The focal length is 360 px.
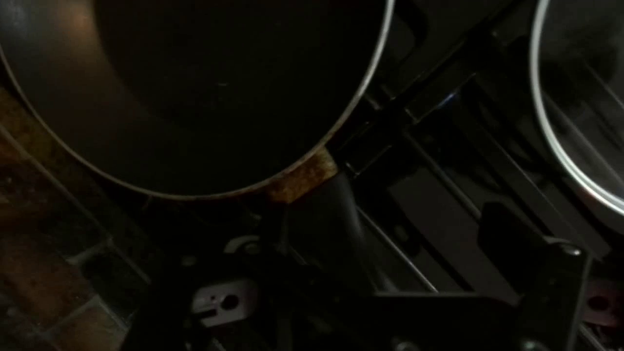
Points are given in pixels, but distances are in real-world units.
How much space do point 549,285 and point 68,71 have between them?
0.251m

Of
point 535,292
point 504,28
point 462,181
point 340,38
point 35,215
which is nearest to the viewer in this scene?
point 535,292

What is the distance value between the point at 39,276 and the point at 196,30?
8.17 inches

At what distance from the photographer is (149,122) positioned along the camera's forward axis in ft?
0.717

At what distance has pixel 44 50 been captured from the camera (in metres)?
0.202

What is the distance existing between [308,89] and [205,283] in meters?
0.121

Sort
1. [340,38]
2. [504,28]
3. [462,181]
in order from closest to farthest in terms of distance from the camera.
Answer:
[340,38], [504,28], [462,181]

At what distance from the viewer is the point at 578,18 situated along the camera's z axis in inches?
7.91

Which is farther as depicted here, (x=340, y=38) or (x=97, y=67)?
(x=97, y=67)

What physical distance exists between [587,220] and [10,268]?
0.381 metres

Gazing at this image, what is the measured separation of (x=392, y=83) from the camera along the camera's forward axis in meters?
0.222

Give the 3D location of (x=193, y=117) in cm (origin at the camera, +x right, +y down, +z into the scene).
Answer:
(-7.4, -3.7, 21.8)

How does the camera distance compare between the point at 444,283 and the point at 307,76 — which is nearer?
the point at 307,76

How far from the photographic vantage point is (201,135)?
0.700ft

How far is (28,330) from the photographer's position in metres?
0.231

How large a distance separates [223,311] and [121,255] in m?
0.249

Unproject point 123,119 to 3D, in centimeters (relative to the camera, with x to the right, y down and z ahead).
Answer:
(-11.5, -3.5, 21.5)

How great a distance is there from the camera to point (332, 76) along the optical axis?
0.600 feet

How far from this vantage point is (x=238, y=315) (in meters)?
0.117

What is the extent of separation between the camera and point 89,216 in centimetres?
31.6

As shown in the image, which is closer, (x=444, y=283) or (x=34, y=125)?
(x=444, y=283)

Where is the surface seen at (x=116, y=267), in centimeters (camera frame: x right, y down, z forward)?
(-16.9, 7.7, 30.5)

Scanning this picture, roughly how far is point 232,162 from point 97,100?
94mm
